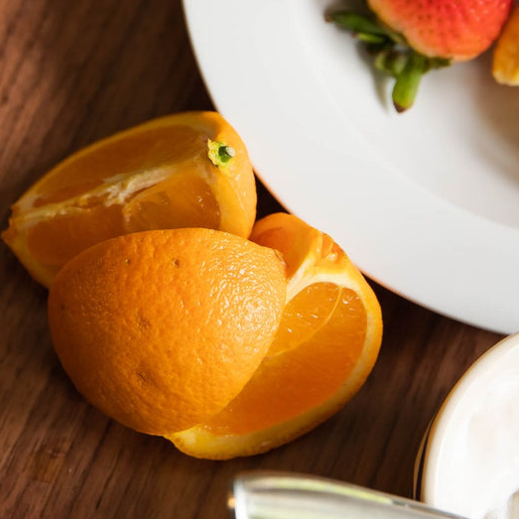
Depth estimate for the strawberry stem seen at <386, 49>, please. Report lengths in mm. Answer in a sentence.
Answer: The depth of the strawberry stem seen at <386, 49> is 447 millimetres.
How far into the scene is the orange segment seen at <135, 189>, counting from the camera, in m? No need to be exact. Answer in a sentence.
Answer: The estimated depth of the orange segment seen at <135, 189> from the camera is 0.41 metres.
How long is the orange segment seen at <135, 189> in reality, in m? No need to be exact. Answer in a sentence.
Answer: The length of the orange segment seen at <135, 189> is about 0.07 metres.
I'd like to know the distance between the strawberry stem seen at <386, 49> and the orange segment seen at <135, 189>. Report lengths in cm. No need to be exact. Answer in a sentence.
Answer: Going straight from the strawberry stem seen at <386, 49> to the orange segment seen at <135, 189> covers 9 centimetres.
